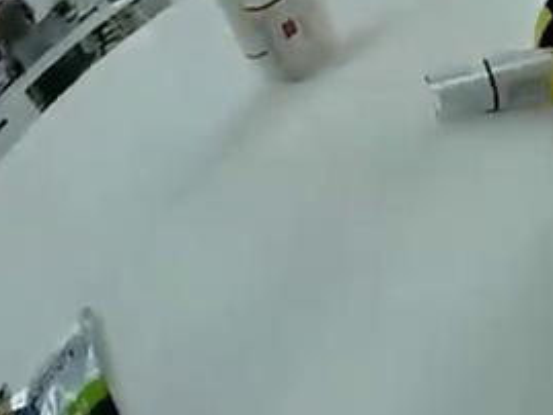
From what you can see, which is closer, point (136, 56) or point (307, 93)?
point (307, 93)

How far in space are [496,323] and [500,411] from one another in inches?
1.57

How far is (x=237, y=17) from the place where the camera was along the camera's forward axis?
356 mm

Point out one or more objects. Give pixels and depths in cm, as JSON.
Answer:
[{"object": "big round white table", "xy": [346, 231], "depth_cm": 23.6}]

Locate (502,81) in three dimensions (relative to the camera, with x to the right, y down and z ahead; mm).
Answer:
(134, -84, 237)

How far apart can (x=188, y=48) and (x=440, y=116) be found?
0.493 metres

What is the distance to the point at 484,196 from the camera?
0.688 feet

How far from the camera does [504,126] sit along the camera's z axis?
0.238 m

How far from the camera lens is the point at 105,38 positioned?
12.776 ft

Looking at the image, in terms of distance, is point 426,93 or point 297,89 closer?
point 426,93

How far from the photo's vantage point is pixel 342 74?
36.1 centimetres

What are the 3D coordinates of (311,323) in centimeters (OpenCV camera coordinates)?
(1.6, 5.6, 20.6)

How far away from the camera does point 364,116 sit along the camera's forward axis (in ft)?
0.998

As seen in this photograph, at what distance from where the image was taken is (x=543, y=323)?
0.493 feet

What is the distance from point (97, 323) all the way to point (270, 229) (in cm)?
14.9

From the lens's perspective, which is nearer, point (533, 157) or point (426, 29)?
point (533, 157)

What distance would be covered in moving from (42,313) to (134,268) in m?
0.126

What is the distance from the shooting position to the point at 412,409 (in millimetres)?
155
